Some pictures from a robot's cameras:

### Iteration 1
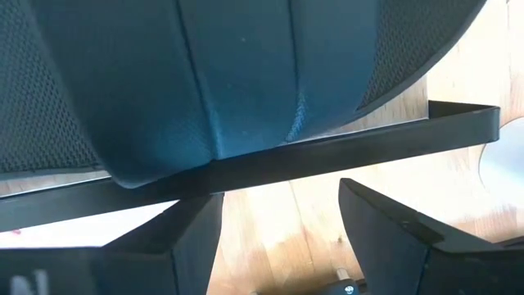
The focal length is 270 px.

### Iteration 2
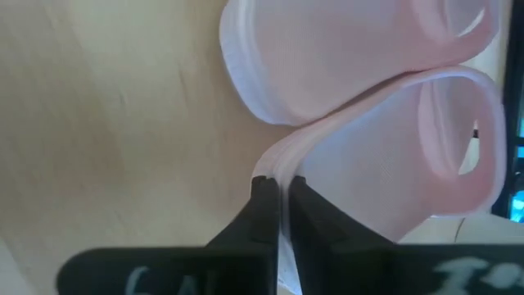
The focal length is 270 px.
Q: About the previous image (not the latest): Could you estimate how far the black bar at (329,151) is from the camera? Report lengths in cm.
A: 9.2 centimetres or so.
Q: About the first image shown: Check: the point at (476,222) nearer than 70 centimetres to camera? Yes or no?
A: yes
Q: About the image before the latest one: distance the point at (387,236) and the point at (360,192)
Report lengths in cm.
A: ~1.8 centimetres
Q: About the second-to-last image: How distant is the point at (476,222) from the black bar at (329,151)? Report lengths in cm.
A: Approximately 32.6 centimetres.
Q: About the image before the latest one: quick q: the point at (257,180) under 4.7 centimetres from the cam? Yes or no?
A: no
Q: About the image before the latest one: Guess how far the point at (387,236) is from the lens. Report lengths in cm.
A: 7.4 centimetres, roughly.
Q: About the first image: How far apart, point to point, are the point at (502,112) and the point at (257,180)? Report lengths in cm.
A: Just about 31.4 centimetres.
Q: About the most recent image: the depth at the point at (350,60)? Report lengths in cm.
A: About 15.4 centimetres from the camera.
